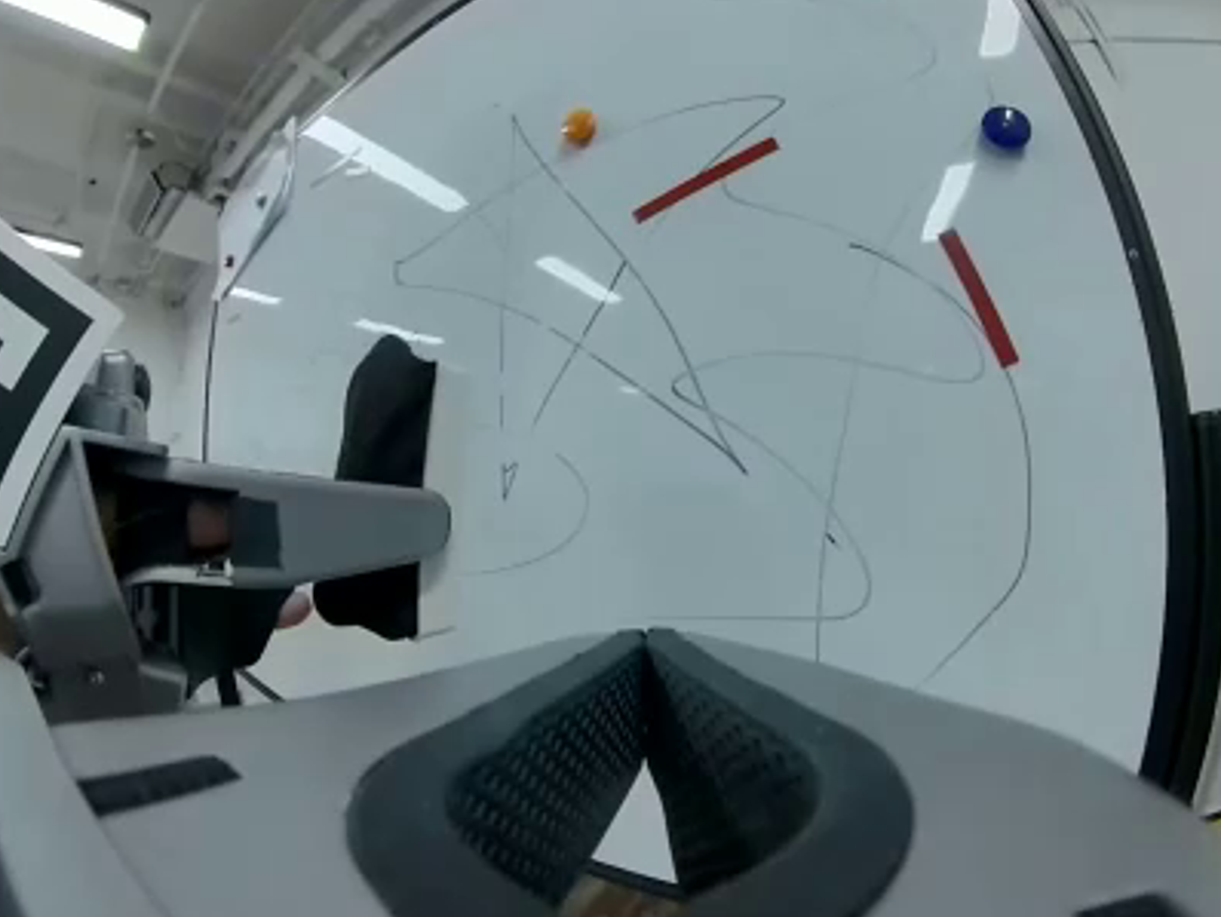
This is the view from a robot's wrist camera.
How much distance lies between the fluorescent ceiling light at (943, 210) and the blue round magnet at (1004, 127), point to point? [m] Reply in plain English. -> Around 0.065m, point to point.
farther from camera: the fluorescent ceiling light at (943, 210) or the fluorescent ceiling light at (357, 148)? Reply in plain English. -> That would be the fluorescent ceiling light at (357, 148).
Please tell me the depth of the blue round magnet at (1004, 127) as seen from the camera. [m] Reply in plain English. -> Its depth is about 0.202m.
